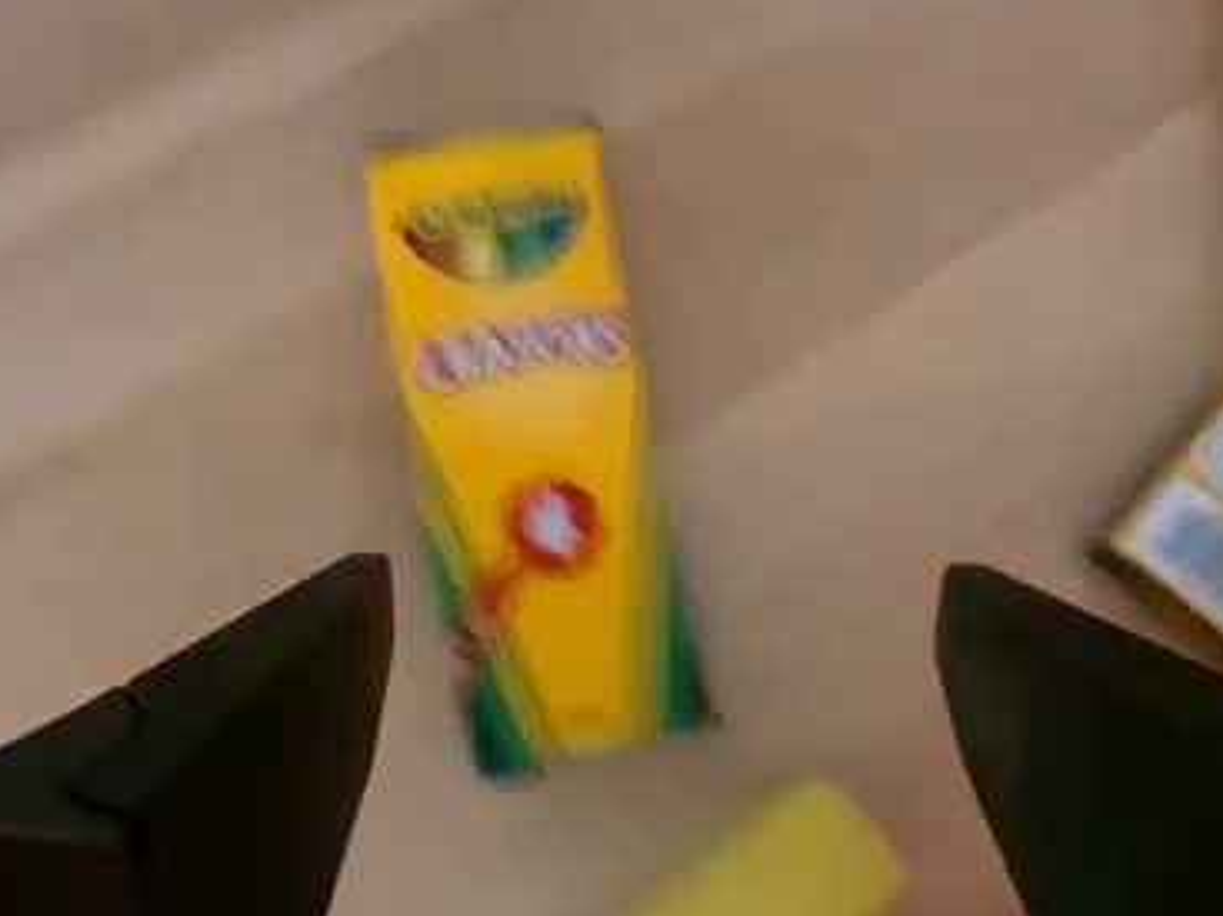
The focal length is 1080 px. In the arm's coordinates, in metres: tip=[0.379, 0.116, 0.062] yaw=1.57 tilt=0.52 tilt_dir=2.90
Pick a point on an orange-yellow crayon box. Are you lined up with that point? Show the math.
Orange-yellow crayon box: at (534, 487)
Spot straight below the gripper: (576, 600)
Offset right in the image: about -0.007 m
Offset up in the image: about 0.018 m
Image right, in the arm's axes = (cos(yaw), sin(yaw)) = (cos(1.57), sin(1.57)) = (0.001, 1.000)
Image up, in the arm's axes = (-sin(yaw), cos(yaw)) = (-1.000, 0.001)
Move = offset right * image right + offset up * image up = -0.007 * (0.001, 1.000) + 0.018 * (-1.000, 0.001) = (-0.018, -0.007) m
Target = tip + move = (0.379, 0.116) + (-0.018, -0.007) = (0.361, 0.109) m
Length of the move = sqrt((-0.018)^2 + (-0.007)^2) = 0.019 m
Lined up (within 0.02 m)? 0.019 < 0.02, so yes
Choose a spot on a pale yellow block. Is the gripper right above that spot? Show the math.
Pale yellow block: at (734, 891)
Spot straight below the gripper: (576, 600)
Offset right in the image: about 0.026 m
Offset up in the image: about -0.045 m
Image right, in the arm's axes = (cos(yaw), sin(yaw)) = (cos(1.57), sin(1.57)) = (0.001, 1.000)
Image up, in the arm's axes = (-sin(yaw), cos(yaw)) = (-1.000, 0.001)
Move = offset right * image right + offset up * image up = 0.026 * (0.001, 1.000) + (-0.045) * (-1.000, 0.001) = (0.045, 0.026) m
Target = tip + move = (0.379, 0.116) + (0.045, 0.026) = (0.424, 0.142) m
Length of the move = sqrt(0.045^2 + 0.026^2) = 0.052 m
Lined up (within 0.02 m)? 0.052 >= 0.02, so no
